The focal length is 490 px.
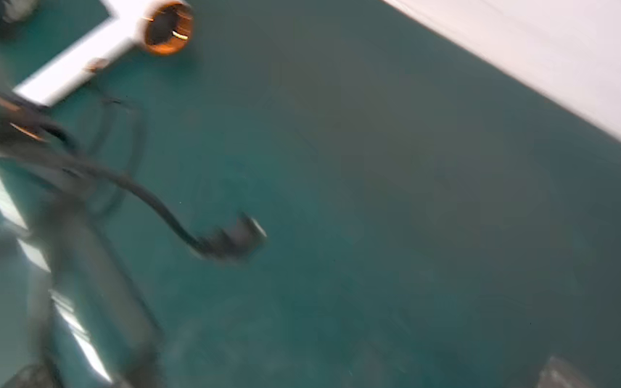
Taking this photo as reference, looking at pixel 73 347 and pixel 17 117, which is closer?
pixel 73 347

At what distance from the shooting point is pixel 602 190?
54.6cm

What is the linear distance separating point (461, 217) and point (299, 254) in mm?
173

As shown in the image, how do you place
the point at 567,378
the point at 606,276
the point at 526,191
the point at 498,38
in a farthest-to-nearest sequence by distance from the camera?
the point at 498,38
the point at 526,191
the point at 606,276
the point at 567,378

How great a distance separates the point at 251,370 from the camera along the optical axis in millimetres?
463

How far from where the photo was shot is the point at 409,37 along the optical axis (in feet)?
2.133

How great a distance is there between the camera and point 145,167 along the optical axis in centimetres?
55.7

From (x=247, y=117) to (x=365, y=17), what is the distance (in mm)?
225

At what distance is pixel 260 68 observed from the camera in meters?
0.625

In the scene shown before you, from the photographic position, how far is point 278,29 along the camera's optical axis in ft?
2.160

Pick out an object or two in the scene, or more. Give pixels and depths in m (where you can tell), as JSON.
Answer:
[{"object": "white hair dryer", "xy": [140, 8], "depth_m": 0.579}, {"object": "plug", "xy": [230, 236]}]

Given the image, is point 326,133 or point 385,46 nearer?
point 326,133

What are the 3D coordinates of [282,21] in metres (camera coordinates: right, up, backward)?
(-0.039, 0.230, -0.664)

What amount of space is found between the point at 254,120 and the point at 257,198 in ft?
0.328

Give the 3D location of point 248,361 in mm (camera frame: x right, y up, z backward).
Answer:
(-57, -137, -466)

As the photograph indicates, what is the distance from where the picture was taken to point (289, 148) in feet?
1.865

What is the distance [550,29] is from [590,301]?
27.4cm

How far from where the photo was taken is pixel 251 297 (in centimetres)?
49.1
